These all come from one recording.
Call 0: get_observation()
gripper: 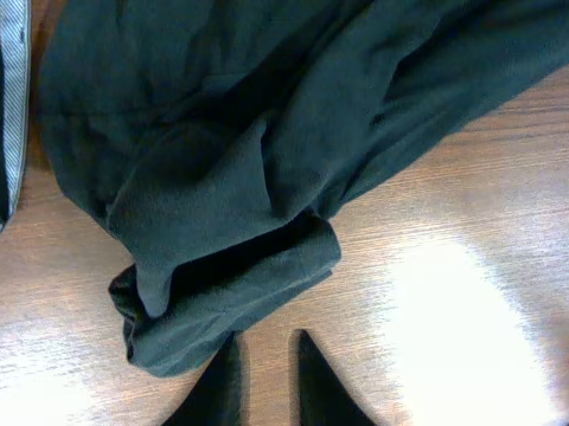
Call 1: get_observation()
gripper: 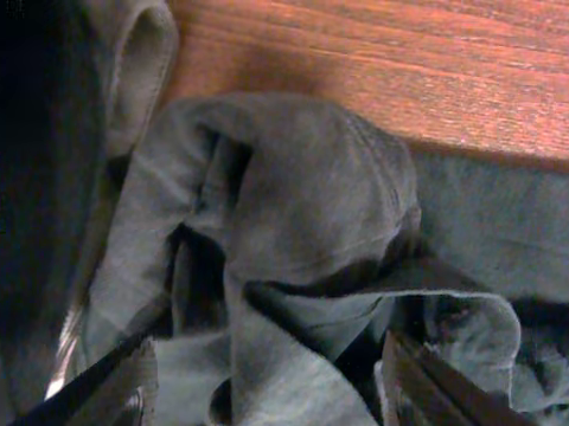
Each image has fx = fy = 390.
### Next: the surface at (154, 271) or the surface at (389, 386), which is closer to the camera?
The surface at (389, 386) is nearer.

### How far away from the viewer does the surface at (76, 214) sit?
Looks like 5.4 inches.

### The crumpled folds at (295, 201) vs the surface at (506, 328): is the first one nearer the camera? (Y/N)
Y.

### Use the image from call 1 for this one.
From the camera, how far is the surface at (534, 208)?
About 6.8 inches from the camera.

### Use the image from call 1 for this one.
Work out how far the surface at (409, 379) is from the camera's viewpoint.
3.1 inches from the camera.

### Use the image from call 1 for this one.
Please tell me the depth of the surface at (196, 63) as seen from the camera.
Somewhere near 6.0 inches.

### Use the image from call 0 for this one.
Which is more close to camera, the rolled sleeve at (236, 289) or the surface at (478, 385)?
The rolled sleeve at (236, 289) is closest.

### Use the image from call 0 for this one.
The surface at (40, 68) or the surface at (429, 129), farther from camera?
The more distant is the surface at (429, 129).

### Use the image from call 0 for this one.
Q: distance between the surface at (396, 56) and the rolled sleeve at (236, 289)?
I'd say 7.9 inches.

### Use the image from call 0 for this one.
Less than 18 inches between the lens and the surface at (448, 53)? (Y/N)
Y.

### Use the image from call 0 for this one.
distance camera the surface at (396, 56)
10.9 inches or so.

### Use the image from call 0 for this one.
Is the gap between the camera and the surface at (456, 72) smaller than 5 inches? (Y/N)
N.

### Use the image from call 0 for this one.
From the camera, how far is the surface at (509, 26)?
11.5 inches.

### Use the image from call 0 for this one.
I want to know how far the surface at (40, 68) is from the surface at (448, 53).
Close to 11.4 inches.

